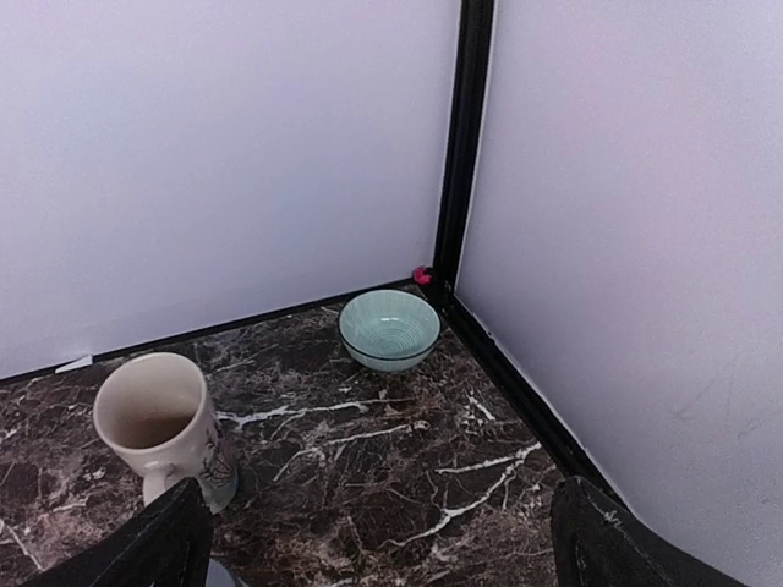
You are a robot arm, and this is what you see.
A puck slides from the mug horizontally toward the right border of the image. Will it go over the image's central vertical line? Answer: Yes.
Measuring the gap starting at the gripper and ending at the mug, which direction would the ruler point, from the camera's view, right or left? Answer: Left.
